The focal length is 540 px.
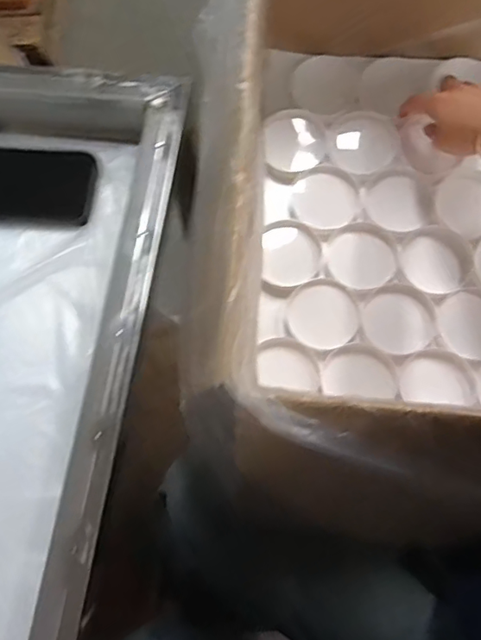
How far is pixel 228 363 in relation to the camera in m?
0.369

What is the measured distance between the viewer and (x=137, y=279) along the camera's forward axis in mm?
423

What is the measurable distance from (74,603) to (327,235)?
17.34 inches

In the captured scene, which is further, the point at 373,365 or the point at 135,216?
the point at 373,365

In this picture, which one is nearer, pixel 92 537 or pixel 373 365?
pixel 92 537

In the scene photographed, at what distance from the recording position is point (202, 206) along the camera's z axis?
450mm

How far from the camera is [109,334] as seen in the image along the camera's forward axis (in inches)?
16.35

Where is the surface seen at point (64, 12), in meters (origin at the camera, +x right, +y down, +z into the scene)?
(-0.523, -0.913, 1.622)

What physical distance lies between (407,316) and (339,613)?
305 millimetres

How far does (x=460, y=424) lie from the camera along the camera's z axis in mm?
359

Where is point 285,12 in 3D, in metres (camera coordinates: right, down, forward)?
(0.050, -0.341, 0.612)

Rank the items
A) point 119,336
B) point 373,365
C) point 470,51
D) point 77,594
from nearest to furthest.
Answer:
point 77,594, point 119,336, point 373,365, point 470,51

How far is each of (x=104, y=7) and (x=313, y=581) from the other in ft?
6.285

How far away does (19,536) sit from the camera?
393 mm

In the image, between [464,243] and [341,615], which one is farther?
[464,243]

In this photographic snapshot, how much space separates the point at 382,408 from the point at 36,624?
0.857 feet

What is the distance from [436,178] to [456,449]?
363 mm

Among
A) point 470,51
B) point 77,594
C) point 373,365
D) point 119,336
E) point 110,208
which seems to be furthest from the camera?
point 470,51

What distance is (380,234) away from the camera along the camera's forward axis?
609 millimetres

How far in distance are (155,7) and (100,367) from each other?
2103 mm

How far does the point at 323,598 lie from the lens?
0.509 meters

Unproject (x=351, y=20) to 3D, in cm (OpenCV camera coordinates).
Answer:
(12.2, -33.3, 61.3)

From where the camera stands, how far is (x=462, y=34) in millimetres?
644
